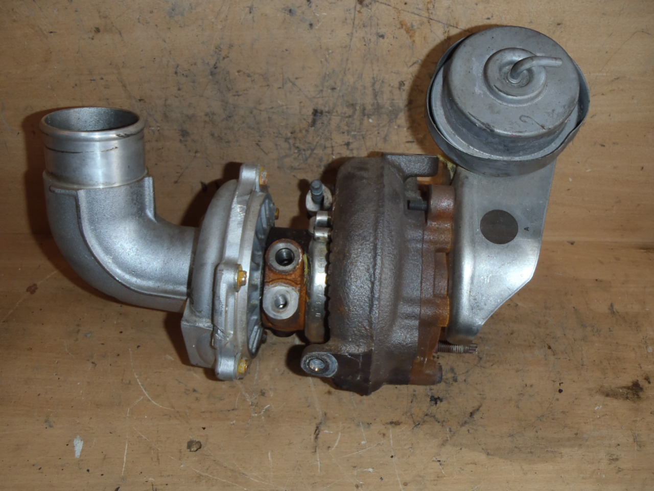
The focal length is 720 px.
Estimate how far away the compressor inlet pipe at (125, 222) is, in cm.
43.4
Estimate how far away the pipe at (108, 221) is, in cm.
43.4
